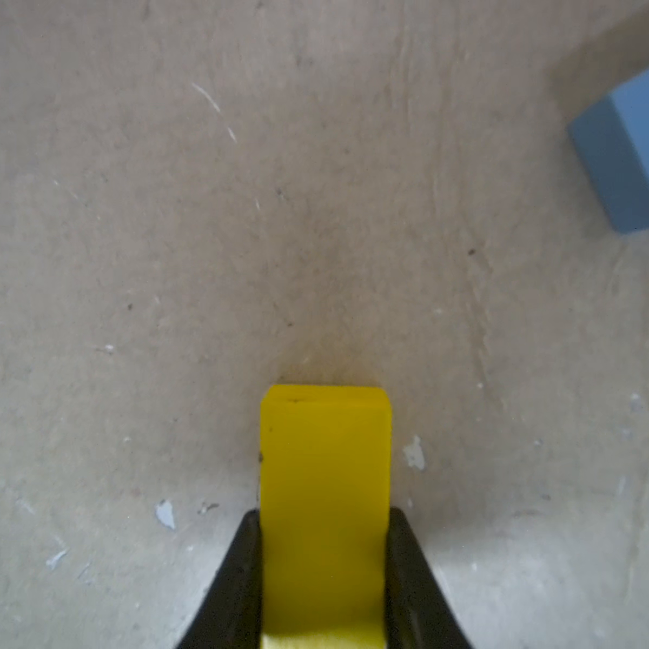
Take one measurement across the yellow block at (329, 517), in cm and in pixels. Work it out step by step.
Physical size ≈ 2.9 cm
Opposite edges: (260, 517), (388, 517)
Size in the image = 388 - 260 = 128 px
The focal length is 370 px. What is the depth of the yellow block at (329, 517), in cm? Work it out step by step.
Distance = focal length × physical size / size in the image = 370 × 2.9 / 128 = 8.4 cm
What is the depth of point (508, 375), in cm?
9.4
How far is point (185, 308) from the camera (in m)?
0.100
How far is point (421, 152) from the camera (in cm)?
9.2
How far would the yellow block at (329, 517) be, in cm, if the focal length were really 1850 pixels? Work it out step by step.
Distance = focal length × physical size / size in the image = 1850 × 2.9 / 128 = 41.9 cm
